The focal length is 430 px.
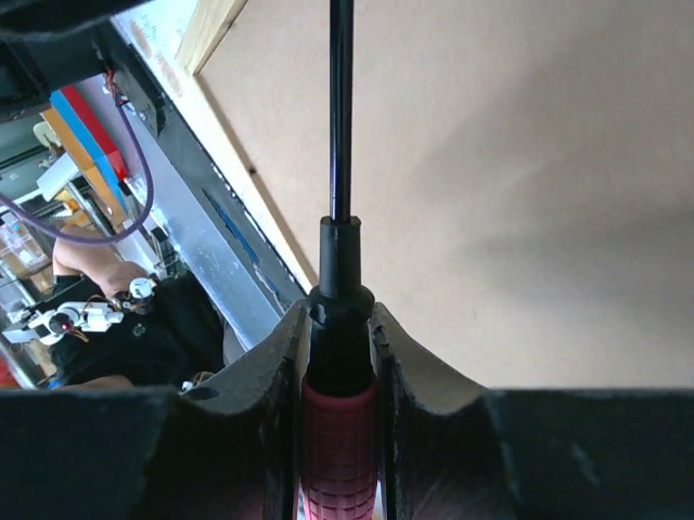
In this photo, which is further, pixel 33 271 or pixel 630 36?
pixel 33 271

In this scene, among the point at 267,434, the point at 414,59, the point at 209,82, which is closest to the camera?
the point at 267,434

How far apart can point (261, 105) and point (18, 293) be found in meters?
3.536

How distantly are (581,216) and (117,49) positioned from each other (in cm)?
39.7

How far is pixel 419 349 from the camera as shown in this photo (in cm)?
10.1

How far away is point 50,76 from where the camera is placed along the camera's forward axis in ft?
1.181

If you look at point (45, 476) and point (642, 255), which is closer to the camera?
point (45, 476)

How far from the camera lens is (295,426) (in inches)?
3.90

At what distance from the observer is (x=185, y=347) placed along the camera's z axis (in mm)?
1133

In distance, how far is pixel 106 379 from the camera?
41.31 inches

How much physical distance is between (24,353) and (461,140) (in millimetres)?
3671

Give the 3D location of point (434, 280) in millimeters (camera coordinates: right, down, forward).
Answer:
(39, 8, 185)

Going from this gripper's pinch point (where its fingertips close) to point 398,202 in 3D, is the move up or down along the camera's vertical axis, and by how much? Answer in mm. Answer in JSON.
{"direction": "up", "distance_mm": 42}

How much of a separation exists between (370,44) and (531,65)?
2.19 inches

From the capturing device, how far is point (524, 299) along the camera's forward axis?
14.8 centimetres

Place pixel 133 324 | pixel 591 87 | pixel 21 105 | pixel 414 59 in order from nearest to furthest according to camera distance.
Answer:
1. pixel 591 87
2. pixel 414 59
3. pixel 21 105
4. pixel 133 324

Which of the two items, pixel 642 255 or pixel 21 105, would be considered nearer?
pixel 642 255

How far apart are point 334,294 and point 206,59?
0.191 metres

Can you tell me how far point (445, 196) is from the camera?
0.491 feet

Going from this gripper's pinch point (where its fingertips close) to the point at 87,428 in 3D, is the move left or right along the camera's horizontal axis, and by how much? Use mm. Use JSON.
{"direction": "left", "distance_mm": 18}

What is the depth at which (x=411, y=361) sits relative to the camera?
9.3cm

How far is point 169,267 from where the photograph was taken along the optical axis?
1064 mm

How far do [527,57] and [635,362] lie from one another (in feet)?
0.309

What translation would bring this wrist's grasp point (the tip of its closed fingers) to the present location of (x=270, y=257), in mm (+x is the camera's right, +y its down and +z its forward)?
(-65, -22, 236)

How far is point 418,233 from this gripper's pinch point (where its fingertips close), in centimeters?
5.0

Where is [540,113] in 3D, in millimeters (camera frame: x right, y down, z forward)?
(49, -37, 105)

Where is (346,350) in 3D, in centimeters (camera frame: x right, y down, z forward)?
(0.0, 2.3, 11.1)
